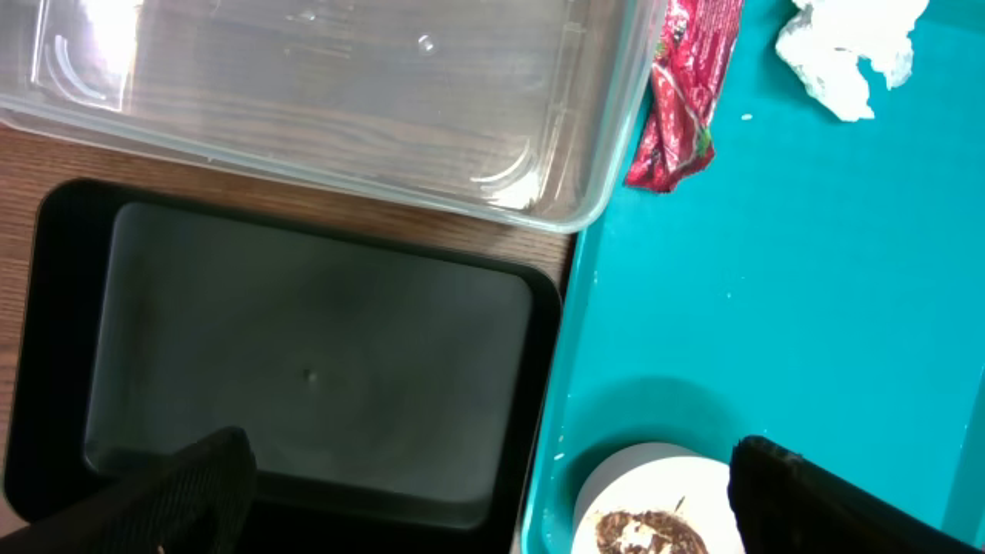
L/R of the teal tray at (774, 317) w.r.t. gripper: Right
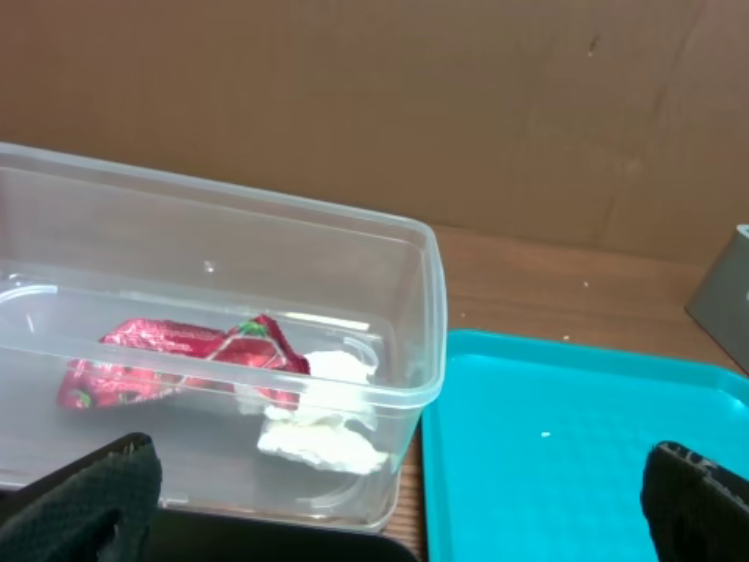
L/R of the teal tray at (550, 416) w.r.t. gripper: Right
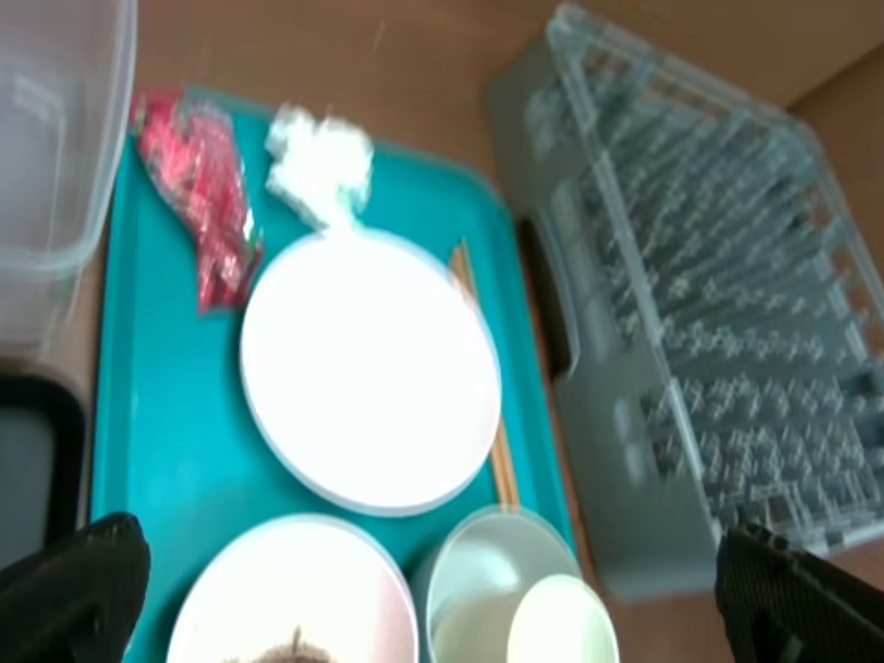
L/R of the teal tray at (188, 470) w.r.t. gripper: Left
